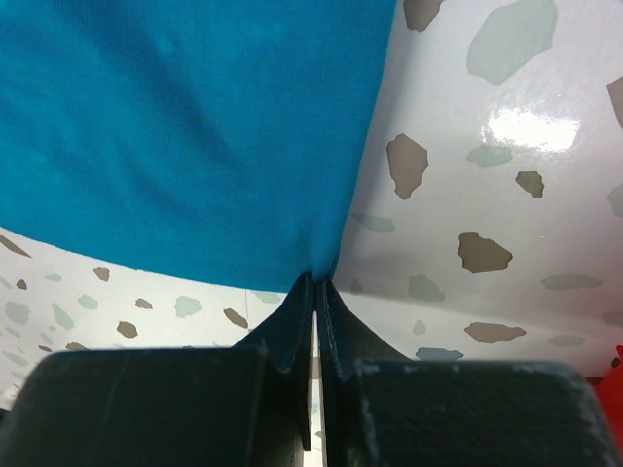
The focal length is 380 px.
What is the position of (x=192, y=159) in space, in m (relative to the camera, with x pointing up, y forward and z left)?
(0.026, 0.124, 0.041)

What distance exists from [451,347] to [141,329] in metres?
0.159

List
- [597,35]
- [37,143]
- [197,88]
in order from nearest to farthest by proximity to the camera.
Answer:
[597,35]
[197,88]
[37,143]

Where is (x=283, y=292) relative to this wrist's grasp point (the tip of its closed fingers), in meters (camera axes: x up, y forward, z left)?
(-0.004, 0.007, 0.013)

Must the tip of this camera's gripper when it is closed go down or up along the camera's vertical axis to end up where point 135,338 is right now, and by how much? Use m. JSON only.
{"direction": "down", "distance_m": 0.038}

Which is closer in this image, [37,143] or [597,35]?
[597,35]

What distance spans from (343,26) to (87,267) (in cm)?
16.4

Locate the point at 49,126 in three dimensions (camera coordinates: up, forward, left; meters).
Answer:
(0.038, 0.129, 0.092)

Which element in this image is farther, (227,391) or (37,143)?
(37,143)

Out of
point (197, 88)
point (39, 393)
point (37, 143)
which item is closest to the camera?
point (39, 393)

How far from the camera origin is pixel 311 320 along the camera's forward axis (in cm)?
10.1

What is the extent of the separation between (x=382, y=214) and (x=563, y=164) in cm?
5.3

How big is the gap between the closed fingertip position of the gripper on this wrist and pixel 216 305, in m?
0.056

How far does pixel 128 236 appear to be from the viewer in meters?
0.152

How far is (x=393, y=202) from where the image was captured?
0.124m

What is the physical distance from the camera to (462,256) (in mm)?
129

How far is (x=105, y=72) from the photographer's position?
11.3cm

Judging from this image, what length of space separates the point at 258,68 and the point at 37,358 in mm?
272

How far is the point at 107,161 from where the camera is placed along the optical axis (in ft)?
0.434

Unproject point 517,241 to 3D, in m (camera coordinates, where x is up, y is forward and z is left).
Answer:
(-0.001, 0.121, -0.063)

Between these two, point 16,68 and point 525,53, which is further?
point 16,68

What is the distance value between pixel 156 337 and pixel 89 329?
47mm

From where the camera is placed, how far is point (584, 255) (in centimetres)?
11.8

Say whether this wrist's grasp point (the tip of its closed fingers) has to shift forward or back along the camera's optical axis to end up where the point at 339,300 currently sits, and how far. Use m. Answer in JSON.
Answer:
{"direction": "back", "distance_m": 0.034}

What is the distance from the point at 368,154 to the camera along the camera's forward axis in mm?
116

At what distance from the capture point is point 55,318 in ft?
0.732

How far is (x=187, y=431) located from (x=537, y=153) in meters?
0.109
